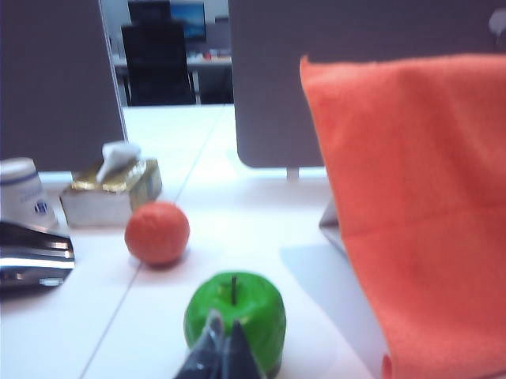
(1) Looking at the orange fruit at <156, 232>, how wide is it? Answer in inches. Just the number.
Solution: 2.8
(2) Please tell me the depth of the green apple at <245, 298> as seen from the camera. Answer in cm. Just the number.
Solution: 27.4
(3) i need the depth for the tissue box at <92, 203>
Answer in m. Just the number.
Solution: 0.503
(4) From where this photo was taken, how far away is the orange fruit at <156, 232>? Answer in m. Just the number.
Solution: 0.395
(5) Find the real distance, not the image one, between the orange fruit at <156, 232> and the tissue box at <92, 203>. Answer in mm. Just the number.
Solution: 165
